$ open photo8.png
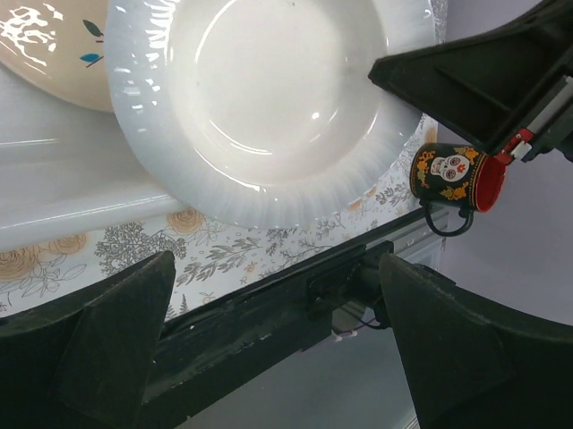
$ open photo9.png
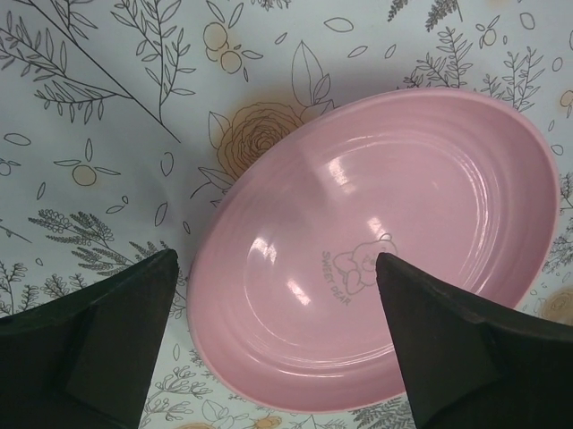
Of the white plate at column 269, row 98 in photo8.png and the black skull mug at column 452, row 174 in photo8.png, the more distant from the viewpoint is the black skull mug.
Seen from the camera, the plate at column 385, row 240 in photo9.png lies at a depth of 19.4 cm.
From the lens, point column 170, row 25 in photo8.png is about 16.3 cm away.
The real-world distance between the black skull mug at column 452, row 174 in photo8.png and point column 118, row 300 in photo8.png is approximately 54.9 cm.
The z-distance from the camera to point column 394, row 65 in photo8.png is 20.1 cm.
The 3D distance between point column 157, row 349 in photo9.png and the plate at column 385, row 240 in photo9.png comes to 12.7 cm.
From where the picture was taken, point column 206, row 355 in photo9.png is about 17.1 cm away.
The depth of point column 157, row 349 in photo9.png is 12.8 cm.
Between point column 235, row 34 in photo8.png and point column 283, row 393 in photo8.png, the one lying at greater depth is point column 283, row 393 in photo8.png.
